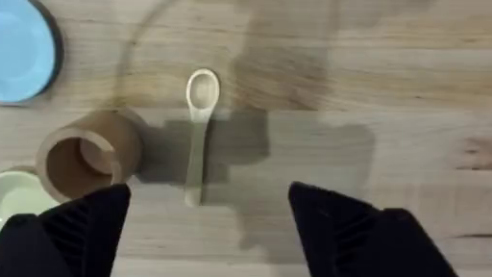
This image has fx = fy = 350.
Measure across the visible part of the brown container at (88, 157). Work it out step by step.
True size ≈ 7.4 cm
Edges: (38, 171), (139, 137)
Size in pixels = √((139 - 38)² + (171 - 137)²) = 107 px
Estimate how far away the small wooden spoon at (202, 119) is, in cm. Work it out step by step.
True size ≈ 10.1 cm
Edges: (201, 196), (203, 69)
Size in pixels = √((203 - 201)² + (196 - 69)²) = 127 px
Depth = focal length · true size / size in pixels = 350 · 10.1 / 127 = 27.8 cm
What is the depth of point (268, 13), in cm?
24.8
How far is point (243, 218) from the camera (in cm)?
29.9
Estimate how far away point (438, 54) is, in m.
0.25
